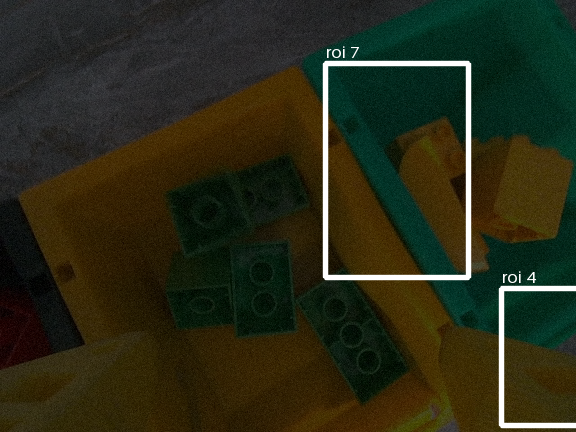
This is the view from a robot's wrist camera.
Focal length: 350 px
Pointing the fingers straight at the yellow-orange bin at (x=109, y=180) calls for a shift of 72mm left and 26mm up.
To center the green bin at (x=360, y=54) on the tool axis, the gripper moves 26mm right and 69mm up.
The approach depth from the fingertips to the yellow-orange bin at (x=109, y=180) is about 57mm.
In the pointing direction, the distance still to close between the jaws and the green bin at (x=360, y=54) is 94mm.
